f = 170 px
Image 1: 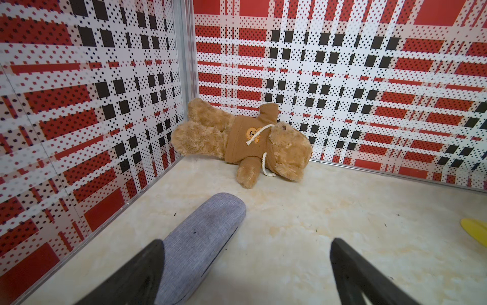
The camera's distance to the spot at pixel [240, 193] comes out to 13.3 in.
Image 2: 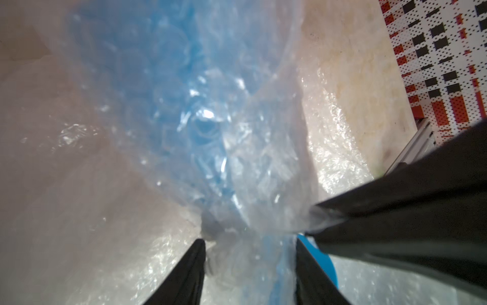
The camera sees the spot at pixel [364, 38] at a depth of 14.6 in.
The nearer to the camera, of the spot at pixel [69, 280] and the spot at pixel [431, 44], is the spot at pixel [69, 280].
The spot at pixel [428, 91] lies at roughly 18.4 in from the camera.
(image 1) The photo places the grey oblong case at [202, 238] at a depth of 8.4 in.
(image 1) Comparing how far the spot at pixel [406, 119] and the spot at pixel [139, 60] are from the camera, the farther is the spot at pixel [406, 119].
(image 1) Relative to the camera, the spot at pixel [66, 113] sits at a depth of 9.2 in.
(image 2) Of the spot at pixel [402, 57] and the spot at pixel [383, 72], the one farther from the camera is the spot at pixel [402, 57].
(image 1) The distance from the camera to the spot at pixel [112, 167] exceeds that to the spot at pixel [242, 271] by 3.7 in.
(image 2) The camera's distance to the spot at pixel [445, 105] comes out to 17.9 in.
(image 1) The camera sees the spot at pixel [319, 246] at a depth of 10.1 in.
